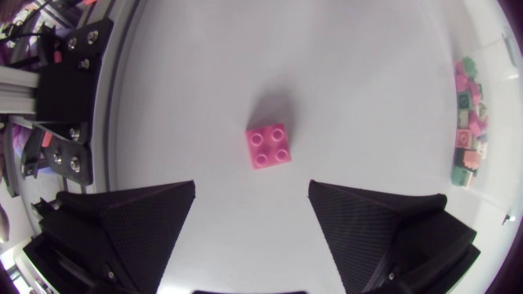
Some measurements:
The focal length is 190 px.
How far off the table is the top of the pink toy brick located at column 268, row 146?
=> Measured up from the table, the highest point of the pink toy brick located at column 268, row 146 is at 2.3 cm.
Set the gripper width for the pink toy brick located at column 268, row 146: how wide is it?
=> The true width of the pink toy brick located at column 268, row 146 is 3.0 cm.
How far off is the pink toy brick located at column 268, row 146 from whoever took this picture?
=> The pink toy brick located at column 268, row 146 sits 14.2 cm from the camera.
